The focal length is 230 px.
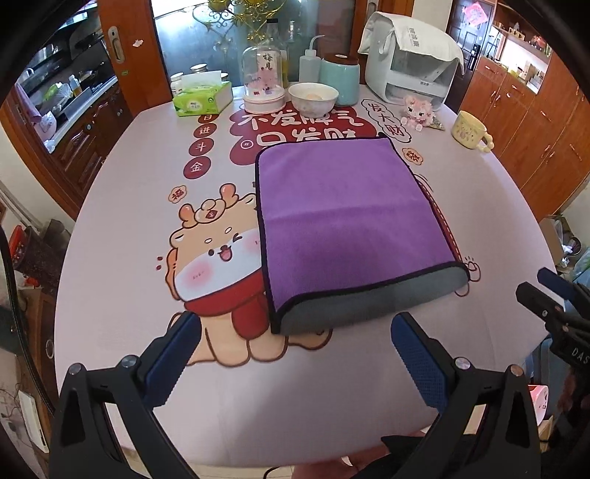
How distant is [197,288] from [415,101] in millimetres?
621

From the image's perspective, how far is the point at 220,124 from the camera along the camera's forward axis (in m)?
0.45

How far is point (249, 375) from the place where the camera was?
227mm

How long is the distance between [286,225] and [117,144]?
58.4 cm

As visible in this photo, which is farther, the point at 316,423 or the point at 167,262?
the point at 167,262

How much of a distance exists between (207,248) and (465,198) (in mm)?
497

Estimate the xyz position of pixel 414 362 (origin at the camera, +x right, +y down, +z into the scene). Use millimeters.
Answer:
(54, 51, 82)

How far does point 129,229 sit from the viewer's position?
315 mm

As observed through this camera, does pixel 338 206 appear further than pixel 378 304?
Yes

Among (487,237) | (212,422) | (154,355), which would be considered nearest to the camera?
(154,355)

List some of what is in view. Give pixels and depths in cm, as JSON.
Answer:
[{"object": "small pink plush toy", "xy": [419, 111], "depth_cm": 42.8}, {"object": "green tissue box", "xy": [203, 98], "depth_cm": 43.1}, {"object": "cartoon deer", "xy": [218, 254], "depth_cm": 29.7}, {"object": "round table", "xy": [122, 206], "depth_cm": 34.0}, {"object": "white bowl", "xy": [312, 98], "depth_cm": 43.7}, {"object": "pale yellow mug", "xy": [470, 131], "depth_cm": 41.1}]

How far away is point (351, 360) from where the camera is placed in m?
0.24

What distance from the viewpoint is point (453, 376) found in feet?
0.19

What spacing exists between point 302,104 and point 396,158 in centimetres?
22.9

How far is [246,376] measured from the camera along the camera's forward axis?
22.6cm

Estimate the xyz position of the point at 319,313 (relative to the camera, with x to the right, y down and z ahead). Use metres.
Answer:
(0.029, 0.072, 0.250)

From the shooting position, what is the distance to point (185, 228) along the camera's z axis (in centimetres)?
31.6

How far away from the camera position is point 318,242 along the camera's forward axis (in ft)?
0.99
